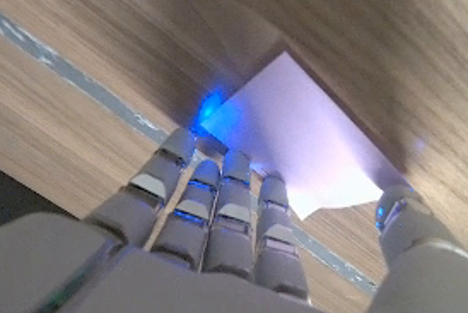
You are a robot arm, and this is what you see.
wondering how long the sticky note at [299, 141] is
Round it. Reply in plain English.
Physically, the sticky note at [299, 141] is about 3 inches in length.
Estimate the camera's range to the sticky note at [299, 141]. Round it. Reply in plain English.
The estimated depth of the sticky note at [299, 141] from the camera is 6 inches.
